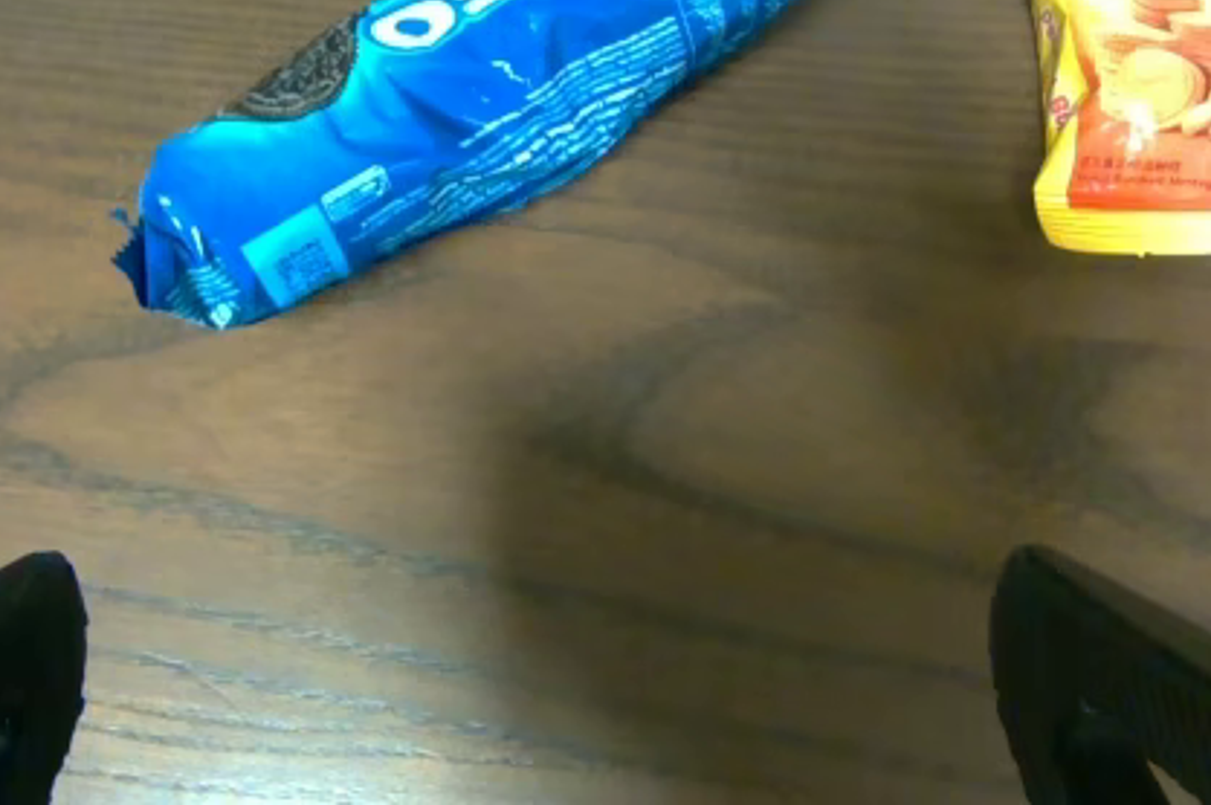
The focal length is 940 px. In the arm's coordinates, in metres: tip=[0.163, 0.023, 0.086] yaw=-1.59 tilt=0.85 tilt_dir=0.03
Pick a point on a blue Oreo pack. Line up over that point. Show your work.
Blue Oreo pack: pixel (453, 105)
Going straight down, the gripper lands at: (551, 661)
Offset right in the image ~ -0.018 m
Offset up in the image ~ 0.104 m
Image right, in the arm's axes = (cos(yaw), sin(yaw)) = (cos(-1.59), sin(-1.59)) = (-0.019, -1.000)
Image up, in the arm's axes = (-sin(yaw), cos(yaw)) = (1.000, -0.019)
Move = offset right * image right + offset up * image up = -0.018 * (-0.019, -1.000) + 0.104 * (1.000, -0.019) = (0.104, 0.016) m
Target = tip + move = (0.163, 0.023) + (0.104, 0.016) = (0.267, 0.039) m
Distance to move = sqrt(0.104**2 + 0.016**2) = 0.105 m
Lined up already (within 0.02 m)? 0.105 >= 0.02, so no
